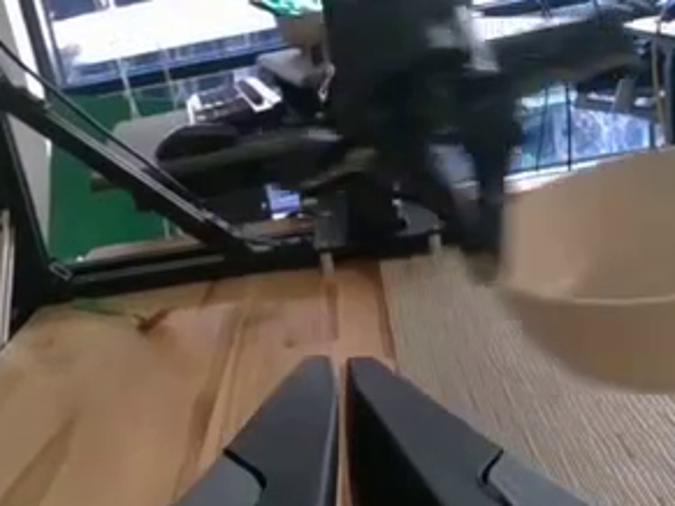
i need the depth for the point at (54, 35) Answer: Roughly 336cm from the viewpoint.
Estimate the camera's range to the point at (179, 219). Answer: Roughly 79cm from the viewpoint.
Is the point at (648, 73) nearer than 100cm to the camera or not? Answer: no
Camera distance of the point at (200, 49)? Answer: It's about 338cm away.
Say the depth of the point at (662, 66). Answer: 256cm, roughly.
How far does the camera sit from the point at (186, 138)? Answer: Roughly 110cm.
